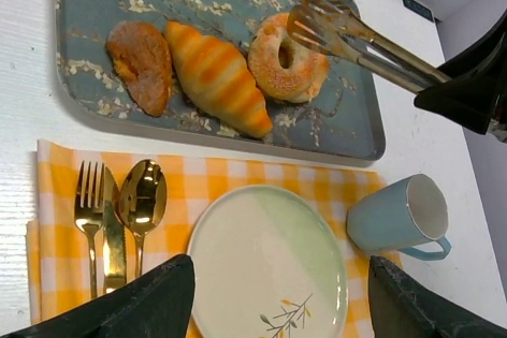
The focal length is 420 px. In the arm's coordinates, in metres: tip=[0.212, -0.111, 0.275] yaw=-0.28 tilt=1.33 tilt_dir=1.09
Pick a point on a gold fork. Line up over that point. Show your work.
Gold fork: pixel (89, 214)
Spot straight below the gripper: (84, 328)
Gap right in the picture ~ -0.013 m
Gap up in the picture ~ 0.095 m
Picture right, in the arm's axes = (cos(yaw), sin(yaw)) = (cos(-0.28), sin(-0.28)) = (0.961, -0.276)
Picture up, in the arm's axes = (-sin(yaw), cos(yaw)) = (0.276, 0.961)
Move = gap right * picture right + gap up * picture up = -0.013 * (0.961, -0.276) + 0.095 * (0.276, 0.961) = (0.014, 0.095) m
New position = tip + move = (0.212, -0.111) + (0.014, 0.095) = (0.226, -0.016) m
Length of the move = sqrt(0.014**2 + 0.095**2) = 0.096 m
Lined up before the move (within 0.02 m)? 0.096 >= 0.02, so no
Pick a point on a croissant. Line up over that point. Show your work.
Croissant: pixel (218, 74)
Spot straight below the gripper: (84, 328)
Gap right in the picture ~ 0.071 m
Gap up in the picture ~ 0.256 m
Picture right, in the arm's axes = (cos(yaw), sin(yaw)) = (cos(-0.28), sin(-0.28)) = (0.961, -0.276)
Picture up, in the arm's axes = (-sin(yaw), cos(yaw)) = (0.276, 0.961)
Move = gap right * picture right + gap up * picture up = 0.071 * (0.961, -0.276) + 0.256 * (0.276, 0.961) = (0.139, 0.226) m
New position = tip + move = (0.212, -0.111) + (0.139, 0.226) = (0.351, 0.115) m
Length of the move = sqrt(0.139**2 + 0.226**2) = 0.265 m
Lined up before the move (within 0.02 m)? 0.265 >= 0.02, so no
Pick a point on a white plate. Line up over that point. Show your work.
White plate: pixel (265, 278)
Spot straight below the gripper: (84, 328)
Gap right in the picture ~ 0.170 m
Gap up in the picture ~ 0.067 m
Picture right, in the arm's axes = (cos(yaw), sin(yaw)) = (cos(-0.28), sin(-0.28)) = (0.961, -0.276)
Picture up, in the arm's axes = (-sin(yaw), cos(yaw)) = (0.276, 0.961)
Move = gap right * picture right + gap up * picture up = 0.170 * (0.961, -0.276) + 0.067 * (0.276, 0.961) = (0.182, 0.017) m
New position = tip + move = (0.212, -0.111) + (0.182, 0.017) = (0.394, -0.094) m
Length of the move = sqrt(0.182**2 + 0.017**2) = 0.183 m
Lined up before the move (within 0.02 m)? 0.183 >= 0.02, so no
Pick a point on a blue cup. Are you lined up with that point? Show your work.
Blue cup: pixel (405, 216)
Spot straight below the gripper: (84, 328)
Gap right in the picture ~ 0.291 m
Gap up in the picture ~ 0.138 m
Picture right, in the arm's axes = (cos(yaw), sin(yaw)) = (cos(-0.28), sin(-0.28)) = (0.961, -0.276)
Picture up, in the arm's axes = (-sin(yaw), cos(yaw)) = (0.276, 0.961)
Move = gap right * picture right + gap up * picture up = 0.291 * (0.961, -0.276) + 0.138 * (0.276, 0.961) = (0.318, 0.052) m
New position = tip + move = (0.212, -0.111) + (0.318, 0.052) = (0.530, -0.059) m
Length of the move = sqrt(0.318**2 + 0.052**2) = 0.322 m
Lined up (within 0.02 m)? 0.322 >= 0.02, so no
